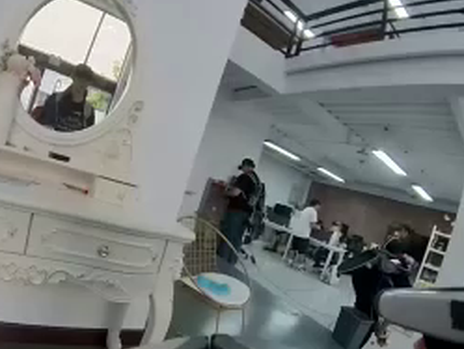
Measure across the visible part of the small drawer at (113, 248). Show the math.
Physical size ≈ 36.8 cm
Opposite edges: (31, 233), (159, 257)
Size in the image = √((159 - 31)² + (257 - 233)²) = 130 px
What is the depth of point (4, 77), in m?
0.745
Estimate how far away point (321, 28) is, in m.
3.366
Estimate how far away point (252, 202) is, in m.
4.446
